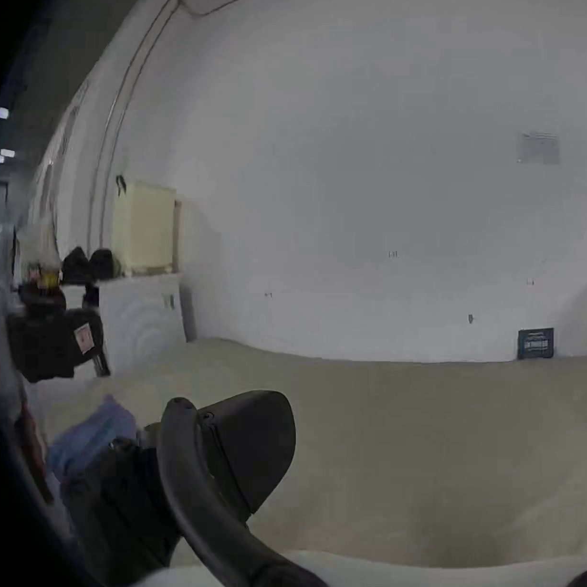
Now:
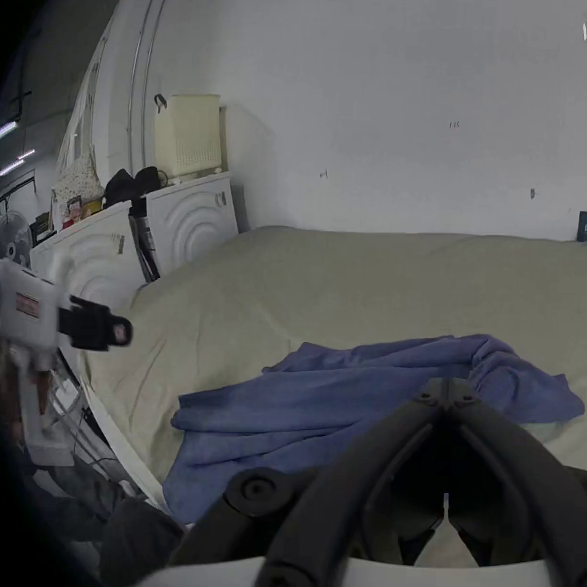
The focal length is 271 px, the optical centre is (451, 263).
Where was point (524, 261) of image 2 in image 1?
[462, 393]
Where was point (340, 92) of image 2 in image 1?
[286, 212]
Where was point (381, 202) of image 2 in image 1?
[323, 326]
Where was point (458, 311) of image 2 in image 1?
[396, 458]
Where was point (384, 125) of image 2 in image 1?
[327, 251]
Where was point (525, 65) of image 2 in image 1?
[462, 192]
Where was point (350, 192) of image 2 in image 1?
[293, 314]
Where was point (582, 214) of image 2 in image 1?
[521, 333]
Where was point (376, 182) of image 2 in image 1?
[319, 307]
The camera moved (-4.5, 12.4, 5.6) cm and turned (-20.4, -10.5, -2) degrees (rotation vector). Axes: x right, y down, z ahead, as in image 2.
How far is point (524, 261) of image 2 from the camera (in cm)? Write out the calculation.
Same point in image 1: (462, 393)
Lens distortion: too large to triangulate
Depth by eye ≈ 84.4 cm
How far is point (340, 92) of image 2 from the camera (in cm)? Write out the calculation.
Same point in image 1: (286, 212)
Lens distortion: too large to triangulate
Depth by eye ≈ 102.7 cm
